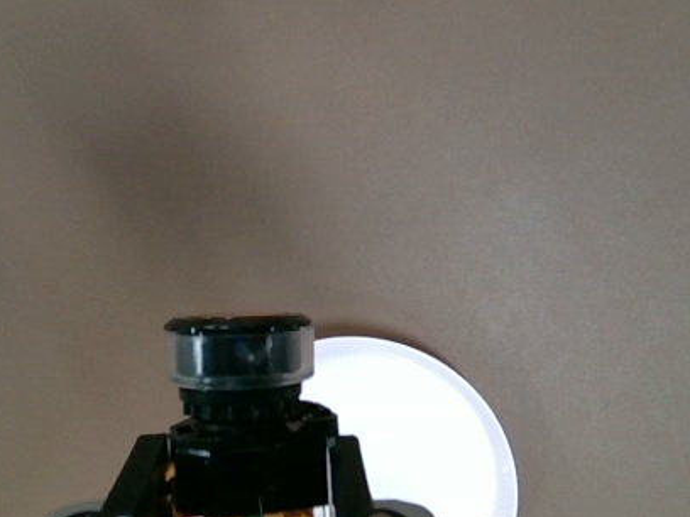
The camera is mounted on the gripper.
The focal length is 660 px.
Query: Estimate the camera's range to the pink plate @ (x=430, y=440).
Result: 0.393 metres
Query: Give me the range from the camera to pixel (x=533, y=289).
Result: 0.388 metres
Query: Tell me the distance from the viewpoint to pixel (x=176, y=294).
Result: 0.392 metres
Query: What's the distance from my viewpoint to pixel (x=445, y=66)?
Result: 0.375 metres
